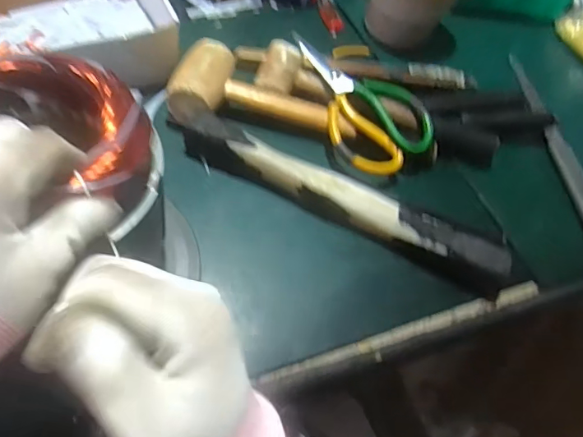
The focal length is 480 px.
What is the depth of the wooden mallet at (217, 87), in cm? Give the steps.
Edges: (167, 99), (327, 110)
Physical size ≈ 17.9 cm
Size in pixels = √((327 − 167)² + (110 − 99)²) = 160 px
Depth = focal length × physical size / size in pixels = 480 × 17.9 / 160 = 53.7 cm
